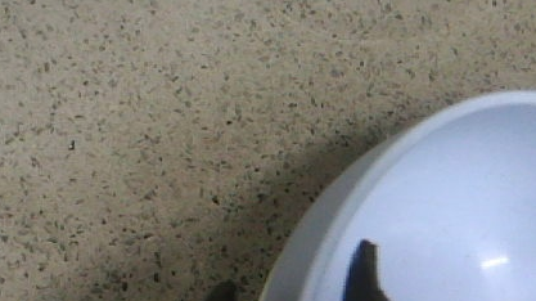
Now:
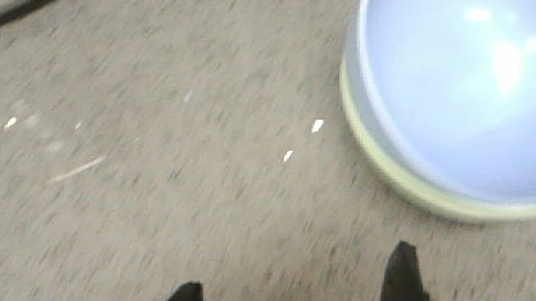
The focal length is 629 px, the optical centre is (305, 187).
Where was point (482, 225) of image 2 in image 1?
out of view
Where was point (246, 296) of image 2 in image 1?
out of view
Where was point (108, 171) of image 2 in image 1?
out of view
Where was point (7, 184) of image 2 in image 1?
out of view
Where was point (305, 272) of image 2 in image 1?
out of view
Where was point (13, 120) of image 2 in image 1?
out of view
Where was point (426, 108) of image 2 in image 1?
out of view
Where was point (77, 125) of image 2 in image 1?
out of view
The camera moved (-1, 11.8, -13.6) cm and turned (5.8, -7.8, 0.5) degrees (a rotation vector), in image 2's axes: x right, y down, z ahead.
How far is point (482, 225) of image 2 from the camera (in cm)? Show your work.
Same point in image 1: out of view, so can't triangulate
Depth by eye ≈ 31.3 cm
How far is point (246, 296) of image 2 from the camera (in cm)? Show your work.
Same point in image 1: out of view, so can't triangulate
Depth by eye ≈ 30.1 cm
